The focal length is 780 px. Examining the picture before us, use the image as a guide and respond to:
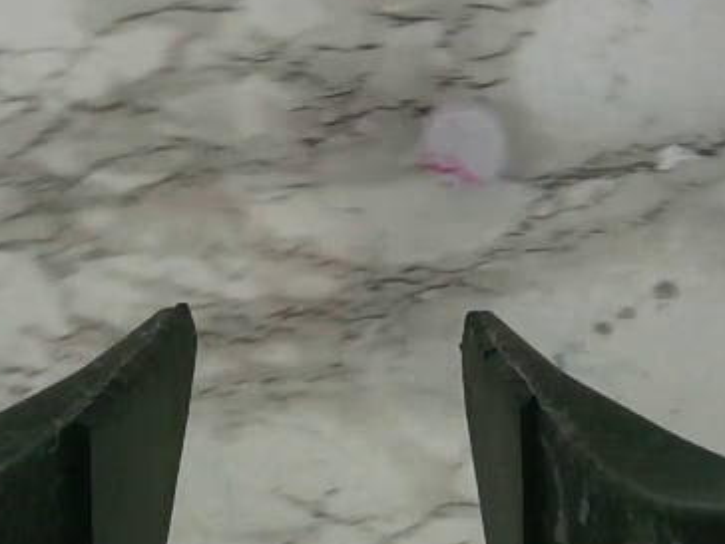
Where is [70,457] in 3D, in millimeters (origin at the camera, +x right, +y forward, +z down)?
(-33, 89, 21)

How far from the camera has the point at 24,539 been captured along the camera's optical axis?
0.077 metres

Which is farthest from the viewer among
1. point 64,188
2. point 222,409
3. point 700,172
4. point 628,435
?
point 222,409

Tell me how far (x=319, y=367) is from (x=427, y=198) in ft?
0.201

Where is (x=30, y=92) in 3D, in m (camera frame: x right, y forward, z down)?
(-0.091, 0.211, -0.049)

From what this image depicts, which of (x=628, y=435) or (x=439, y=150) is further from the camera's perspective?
(x=439, y=150)

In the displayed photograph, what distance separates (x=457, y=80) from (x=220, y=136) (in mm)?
65

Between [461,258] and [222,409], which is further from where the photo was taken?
[222,409]

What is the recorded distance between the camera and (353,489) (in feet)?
0.814

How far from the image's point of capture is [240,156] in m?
0.212

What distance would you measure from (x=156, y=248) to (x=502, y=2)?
0.117m

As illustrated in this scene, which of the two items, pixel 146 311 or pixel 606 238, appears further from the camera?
pixel 146 311

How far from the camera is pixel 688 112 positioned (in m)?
0.195

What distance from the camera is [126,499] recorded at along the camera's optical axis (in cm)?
10.9

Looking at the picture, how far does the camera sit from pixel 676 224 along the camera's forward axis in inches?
8.11

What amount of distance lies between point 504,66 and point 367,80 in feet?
0.116

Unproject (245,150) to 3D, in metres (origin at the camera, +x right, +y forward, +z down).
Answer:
(-0.032, 0.211, -0.033)

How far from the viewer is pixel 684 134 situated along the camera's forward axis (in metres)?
0.197

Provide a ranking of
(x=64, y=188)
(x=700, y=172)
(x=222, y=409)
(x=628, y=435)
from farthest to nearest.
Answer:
(x=222, y=409), (x=64, y=188), (x=700, y=172), (x=628, y=435)

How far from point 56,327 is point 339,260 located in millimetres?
91

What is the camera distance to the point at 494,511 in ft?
0.390

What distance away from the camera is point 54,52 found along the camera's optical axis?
206 mm

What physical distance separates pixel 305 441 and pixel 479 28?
0.132 m
